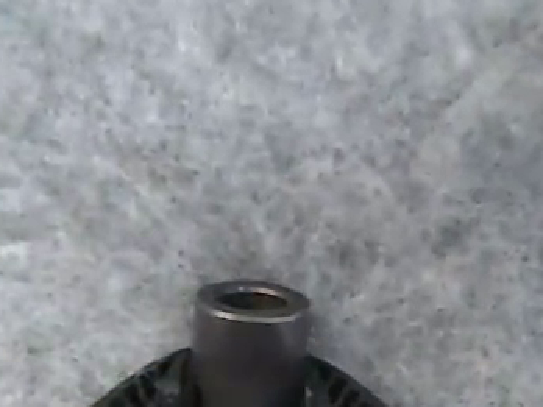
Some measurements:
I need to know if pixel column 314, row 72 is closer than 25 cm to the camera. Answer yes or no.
yes

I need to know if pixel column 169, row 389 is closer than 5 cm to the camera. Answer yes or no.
no

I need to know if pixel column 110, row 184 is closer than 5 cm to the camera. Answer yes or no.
no

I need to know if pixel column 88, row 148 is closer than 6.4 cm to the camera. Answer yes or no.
no

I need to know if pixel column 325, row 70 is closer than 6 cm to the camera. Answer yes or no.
no

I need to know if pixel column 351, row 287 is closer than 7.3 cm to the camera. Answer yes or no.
no

